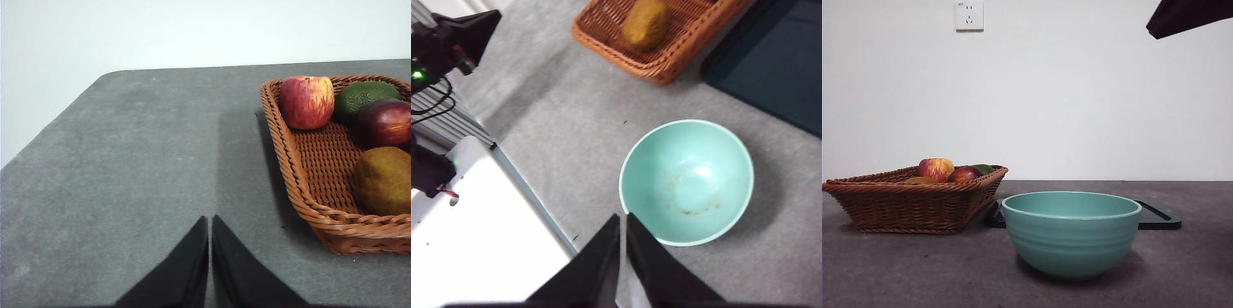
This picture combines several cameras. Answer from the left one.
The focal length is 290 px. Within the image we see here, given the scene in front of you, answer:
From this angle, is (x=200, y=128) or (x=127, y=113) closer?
(x=200, y=128)

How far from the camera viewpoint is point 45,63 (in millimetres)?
707

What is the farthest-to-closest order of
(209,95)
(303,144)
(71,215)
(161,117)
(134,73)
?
(134,73)
(209,95)
(161,117)
(303,144)
(71,215)

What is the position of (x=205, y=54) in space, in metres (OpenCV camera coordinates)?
(-0.012, -0.238, 0.692)

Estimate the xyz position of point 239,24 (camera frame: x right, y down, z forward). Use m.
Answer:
(0.065, -0.292, 0.657)

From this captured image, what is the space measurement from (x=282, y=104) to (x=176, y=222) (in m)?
0.211

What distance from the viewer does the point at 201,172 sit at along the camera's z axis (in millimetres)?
345

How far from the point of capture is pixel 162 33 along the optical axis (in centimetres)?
66.7

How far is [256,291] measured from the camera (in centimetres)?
7.1

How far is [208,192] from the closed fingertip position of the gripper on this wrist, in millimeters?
193

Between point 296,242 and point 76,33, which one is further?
point 76,33

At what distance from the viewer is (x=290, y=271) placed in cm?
23.1

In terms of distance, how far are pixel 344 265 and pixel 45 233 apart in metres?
0.265

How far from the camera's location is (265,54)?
69.3 cm

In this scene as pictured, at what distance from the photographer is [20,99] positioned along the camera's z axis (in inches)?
29.79

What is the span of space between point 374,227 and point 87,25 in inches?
27.40

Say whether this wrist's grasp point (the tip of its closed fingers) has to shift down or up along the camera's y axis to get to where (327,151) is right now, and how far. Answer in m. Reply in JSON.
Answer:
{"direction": "up", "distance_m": 0.033}

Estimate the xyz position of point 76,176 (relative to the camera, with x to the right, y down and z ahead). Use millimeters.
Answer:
(-160, 26, 350)

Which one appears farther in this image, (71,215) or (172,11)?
(172,11)

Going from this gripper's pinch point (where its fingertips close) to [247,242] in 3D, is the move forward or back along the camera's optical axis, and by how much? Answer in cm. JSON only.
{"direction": "forward", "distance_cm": 13.2}

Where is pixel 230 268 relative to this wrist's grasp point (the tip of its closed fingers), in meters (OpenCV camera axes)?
(0.005, 0.002, -0.042)

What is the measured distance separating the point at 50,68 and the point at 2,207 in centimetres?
51.5

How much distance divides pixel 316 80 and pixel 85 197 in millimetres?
308

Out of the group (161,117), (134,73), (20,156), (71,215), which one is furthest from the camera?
(134,73)

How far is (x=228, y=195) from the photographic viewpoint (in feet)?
1.013

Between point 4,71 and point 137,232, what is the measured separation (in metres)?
0.681

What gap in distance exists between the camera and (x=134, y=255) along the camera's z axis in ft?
0.821
